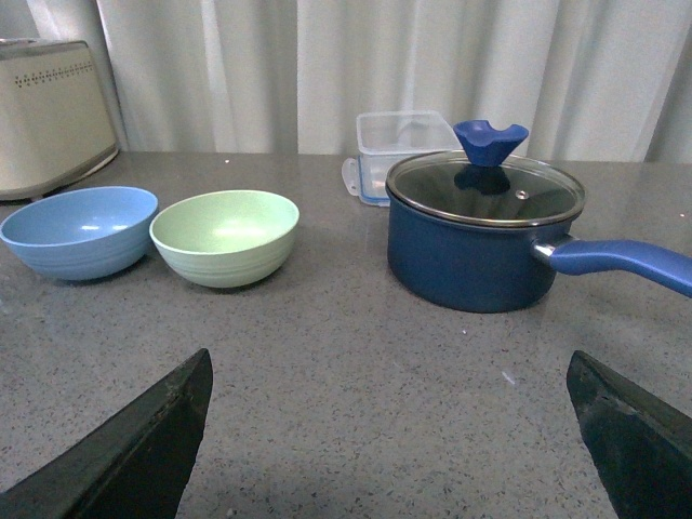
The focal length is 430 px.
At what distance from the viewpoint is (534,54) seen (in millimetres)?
639

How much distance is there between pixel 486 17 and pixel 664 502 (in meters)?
0.720

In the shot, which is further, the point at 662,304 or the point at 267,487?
the point at 662,304

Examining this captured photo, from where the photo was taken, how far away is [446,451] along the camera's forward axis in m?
0.249

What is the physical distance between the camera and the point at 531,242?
0.321 meters

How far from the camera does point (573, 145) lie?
0.728 metres

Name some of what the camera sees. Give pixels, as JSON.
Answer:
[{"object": "glass lid", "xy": [486, 200]}]

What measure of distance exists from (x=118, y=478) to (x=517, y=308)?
1.142 feet

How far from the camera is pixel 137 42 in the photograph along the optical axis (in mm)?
658

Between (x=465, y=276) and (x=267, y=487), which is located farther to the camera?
(x=465, y=276)

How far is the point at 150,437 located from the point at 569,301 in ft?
1.251

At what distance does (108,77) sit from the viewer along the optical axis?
2.273ft

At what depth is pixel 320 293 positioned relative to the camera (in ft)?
1.275

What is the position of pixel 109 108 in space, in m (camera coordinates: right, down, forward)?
(-0.397, -0.262, 0.715)

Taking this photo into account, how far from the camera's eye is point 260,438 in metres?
0.258

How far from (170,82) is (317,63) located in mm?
249

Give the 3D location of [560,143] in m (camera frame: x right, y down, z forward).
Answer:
(0.370, -0.211, 0.740)

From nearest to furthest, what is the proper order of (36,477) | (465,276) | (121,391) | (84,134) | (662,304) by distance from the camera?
1. (36,477)
2. (121,391)
3. (465,276)
4. (662,304)
5. (84,134)
